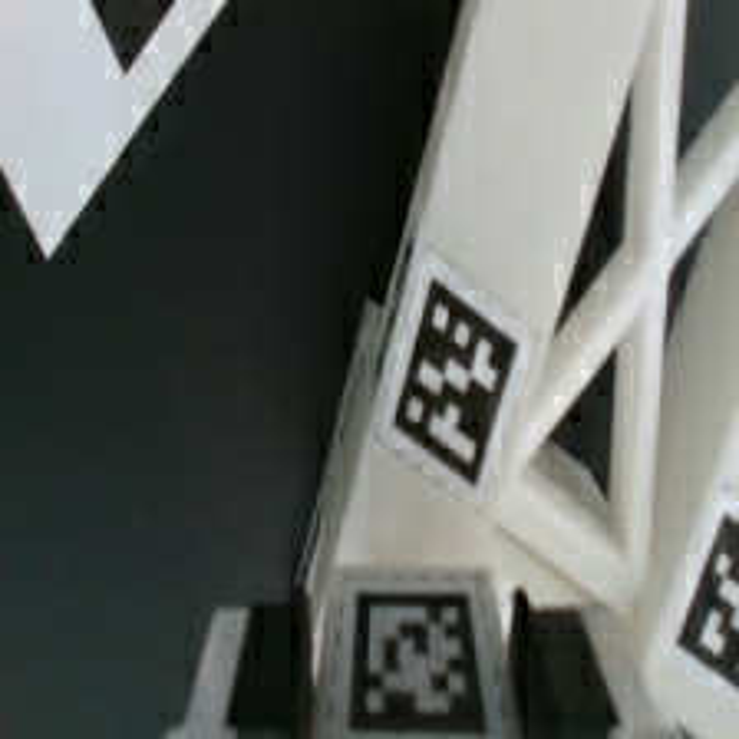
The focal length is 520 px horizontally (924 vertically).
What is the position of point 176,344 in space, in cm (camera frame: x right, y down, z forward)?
(-8.1, -0.4, 21.2)

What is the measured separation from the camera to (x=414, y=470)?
11.3cm

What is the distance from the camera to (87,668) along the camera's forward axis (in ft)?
0.767

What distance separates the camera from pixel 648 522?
4.88 inches

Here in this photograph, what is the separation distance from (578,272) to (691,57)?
5.9cm

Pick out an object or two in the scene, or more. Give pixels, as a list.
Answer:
- small white block (404, 648)

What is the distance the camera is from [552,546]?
123 millimetres

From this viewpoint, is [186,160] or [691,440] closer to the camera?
[691,440]

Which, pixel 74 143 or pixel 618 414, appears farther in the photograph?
pixel 74 143

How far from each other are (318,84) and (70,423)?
13.0 centimetres

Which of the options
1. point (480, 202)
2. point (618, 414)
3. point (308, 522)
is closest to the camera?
point (480, 202)

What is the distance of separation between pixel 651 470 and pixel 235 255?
0.497 feet

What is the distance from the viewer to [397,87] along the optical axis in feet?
0.649

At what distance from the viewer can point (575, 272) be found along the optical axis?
20.8cm

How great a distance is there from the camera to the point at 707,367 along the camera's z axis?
122mm

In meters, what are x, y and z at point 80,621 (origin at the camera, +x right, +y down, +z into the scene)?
(-0.129, 0.064, 0.230)

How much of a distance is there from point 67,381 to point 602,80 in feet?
0.680

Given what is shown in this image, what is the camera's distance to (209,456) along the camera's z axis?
21.9 centimetres
